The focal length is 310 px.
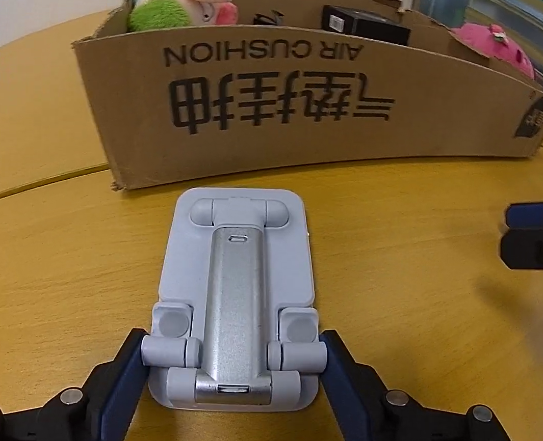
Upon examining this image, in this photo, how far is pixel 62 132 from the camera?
0.690 ft

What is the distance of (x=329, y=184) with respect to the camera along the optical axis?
0.629ft

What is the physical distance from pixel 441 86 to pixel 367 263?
0.128m

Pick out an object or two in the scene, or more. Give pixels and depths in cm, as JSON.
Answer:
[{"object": "low corrugated cardboard box", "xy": [314, 115], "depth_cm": 16.7}, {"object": "folded phone stand", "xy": [234, 303], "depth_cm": 10.8}]

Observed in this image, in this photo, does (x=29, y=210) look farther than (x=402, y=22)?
No

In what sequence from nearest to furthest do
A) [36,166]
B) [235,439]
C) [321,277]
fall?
[235,439]
[321,277]
[36,166]

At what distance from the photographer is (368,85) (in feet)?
0.526

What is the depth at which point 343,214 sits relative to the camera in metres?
0.177

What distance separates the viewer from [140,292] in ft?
0.431

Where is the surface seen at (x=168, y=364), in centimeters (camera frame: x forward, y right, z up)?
(9.5, -3.5, -4.9)

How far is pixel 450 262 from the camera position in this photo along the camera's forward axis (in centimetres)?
16.2

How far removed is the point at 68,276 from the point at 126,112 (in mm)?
86

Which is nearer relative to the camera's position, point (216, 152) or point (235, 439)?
point (235, 439)

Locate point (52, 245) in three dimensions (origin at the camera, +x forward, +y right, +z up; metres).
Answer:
(0.141, -0.120, -0.011)

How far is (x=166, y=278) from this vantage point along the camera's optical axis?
12.3 centimetres

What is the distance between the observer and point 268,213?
0.470 feet

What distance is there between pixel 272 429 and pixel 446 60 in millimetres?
218

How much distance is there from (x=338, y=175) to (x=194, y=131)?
0.311 feet
